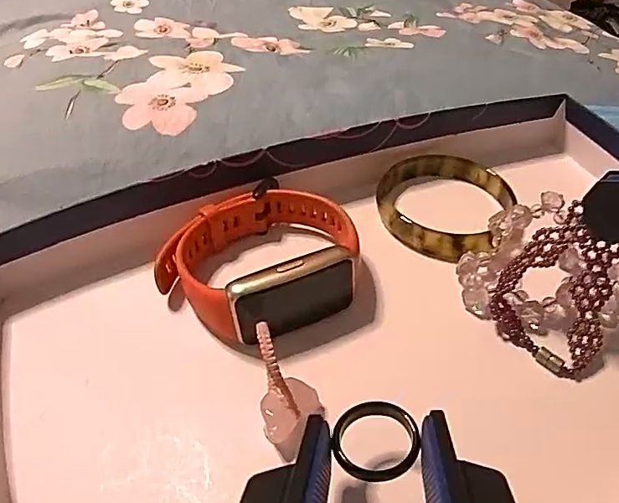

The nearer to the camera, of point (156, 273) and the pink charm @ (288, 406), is the pink charm @ (288, 406).
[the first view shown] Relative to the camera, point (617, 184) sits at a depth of 132 millimetres.
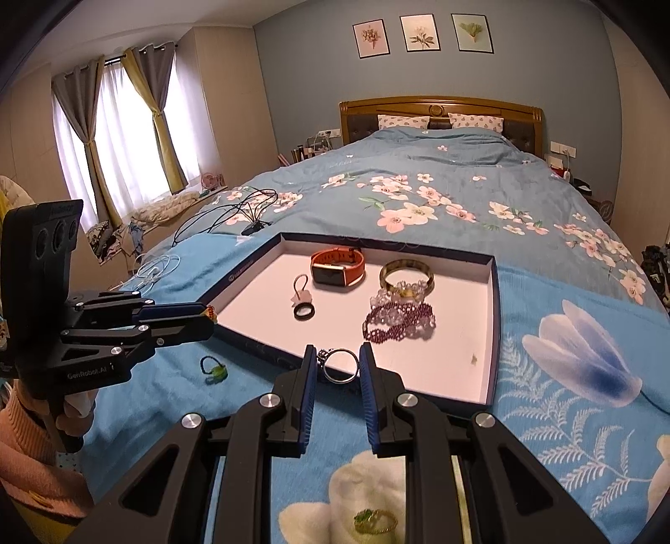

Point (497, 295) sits 202 millimetres from the camera.
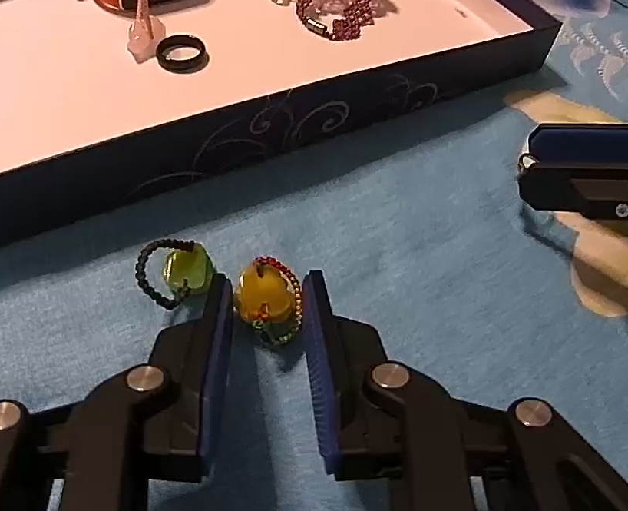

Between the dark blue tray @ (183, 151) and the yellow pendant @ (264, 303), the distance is 55 millimetres.
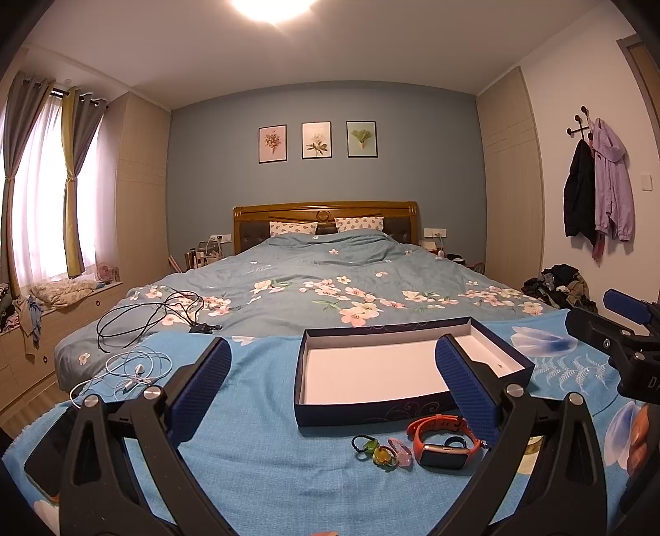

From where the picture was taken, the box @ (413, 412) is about 225 millimetres away.
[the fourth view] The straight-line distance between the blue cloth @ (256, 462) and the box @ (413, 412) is 164 millimetres.
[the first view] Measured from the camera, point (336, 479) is 135 millimetres away.
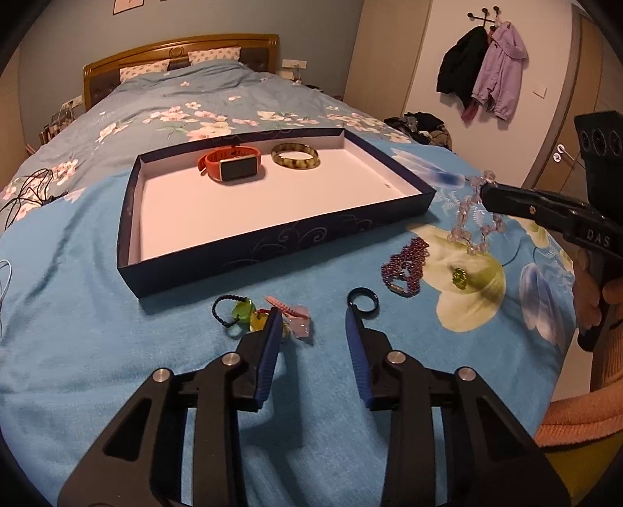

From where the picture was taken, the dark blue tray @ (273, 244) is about 164 millimetres away.
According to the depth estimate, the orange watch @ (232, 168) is 230 millimetres from the camera.
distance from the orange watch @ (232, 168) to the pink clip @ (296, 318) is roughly 174 millimetres
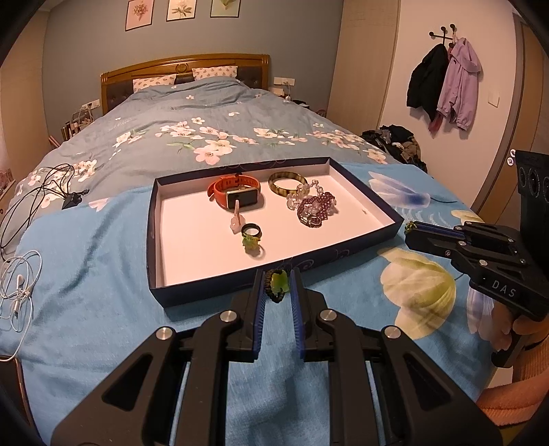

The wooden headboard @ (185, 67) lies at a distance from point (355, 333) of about 2301 millimetres.
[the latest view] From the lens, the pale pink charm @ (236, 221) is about 241 millimetres away.
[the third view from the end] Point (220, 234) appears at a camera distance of 2498 millimetres.
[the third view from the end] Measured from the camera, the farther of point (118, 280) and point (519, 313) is point (118, 280).
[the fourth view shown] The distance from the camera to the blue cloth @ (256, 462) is 169 millimetres.
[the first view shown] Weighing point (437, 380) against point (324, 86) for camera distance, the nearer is point (437, 380).
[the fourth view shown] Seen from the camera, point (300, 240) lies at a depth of 2094 millimetres.
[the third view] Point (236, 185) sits 160 millimetres from the camera.
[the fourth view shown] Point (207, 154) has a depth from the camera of 2348 millimetres.
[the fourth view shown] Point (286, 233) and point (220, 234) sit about 822 millimetres from each other.
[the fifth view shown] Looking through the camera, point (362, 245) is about 202 millimetres away.
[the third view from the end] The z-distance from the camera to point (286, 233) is 2244 millimetres.
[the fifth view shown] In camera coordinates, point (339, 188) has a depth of 261 millimetres.
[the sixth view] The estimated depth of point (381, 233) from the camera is 234 millimetres.
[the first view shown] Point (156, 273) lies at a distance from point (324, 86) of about 325 millimetres.
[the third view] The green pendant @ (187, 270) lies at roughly 130 millimetres from the camera.
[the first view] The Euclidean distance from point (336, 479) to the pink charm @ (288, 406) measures 25 millimetres.
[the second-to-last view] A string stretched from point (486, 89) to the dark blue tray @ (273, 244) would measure 1622 millimetres.
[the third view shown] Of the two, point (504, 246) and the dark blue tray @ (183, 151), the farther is point (504, 246).
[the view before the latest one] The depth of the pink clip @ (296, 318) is 136 millimetres.
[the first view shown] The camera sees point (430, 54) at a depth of 560 millimetres.
